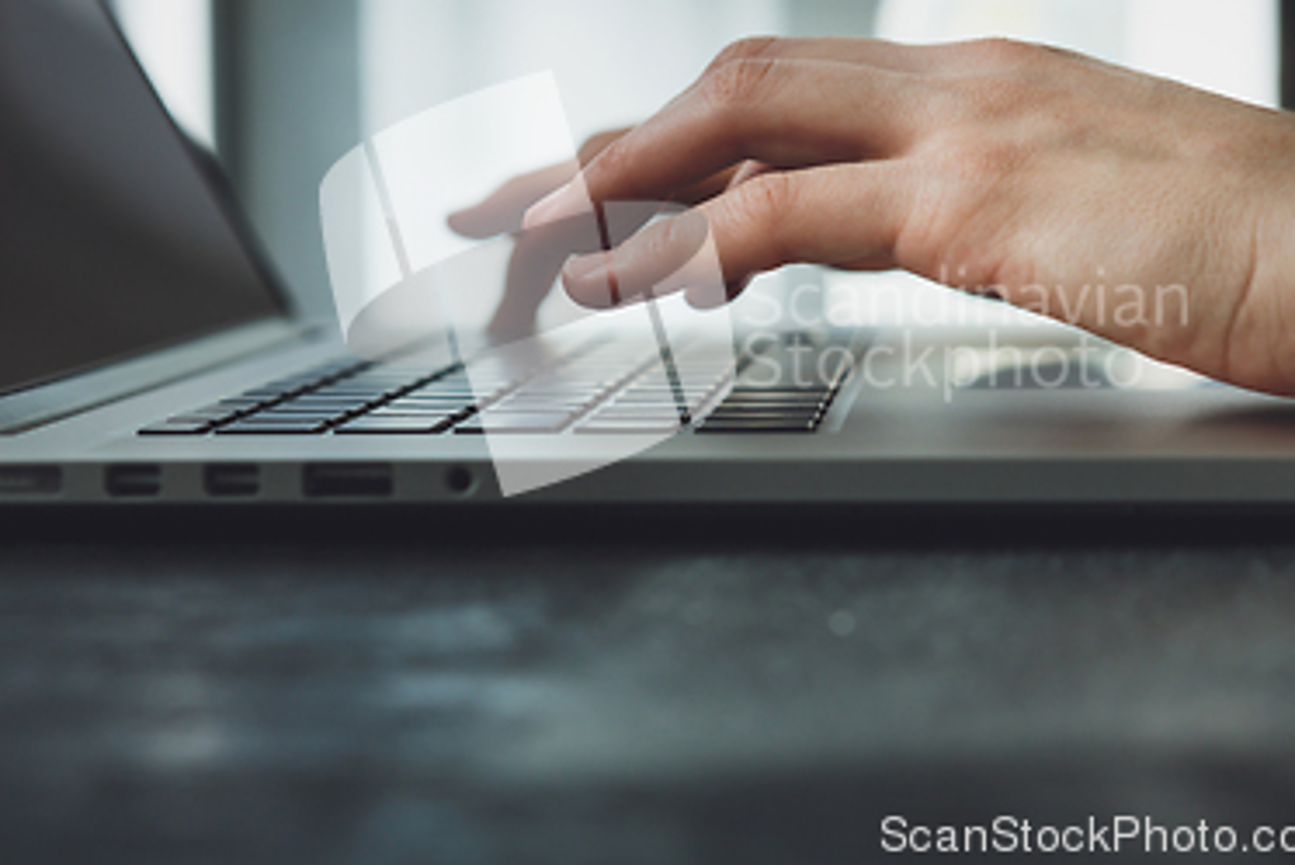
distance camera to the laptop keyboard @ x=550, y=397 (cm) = 28
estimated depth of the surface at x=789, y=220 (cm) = 29
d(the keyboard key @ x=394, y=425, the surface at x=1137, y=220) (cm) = 12
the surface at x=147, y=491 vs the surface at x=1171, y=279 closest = surface at x=147, y=491
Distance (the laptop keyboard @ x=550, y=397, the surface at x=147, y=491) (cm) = 6
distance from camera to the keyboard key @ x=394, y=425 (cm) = 25
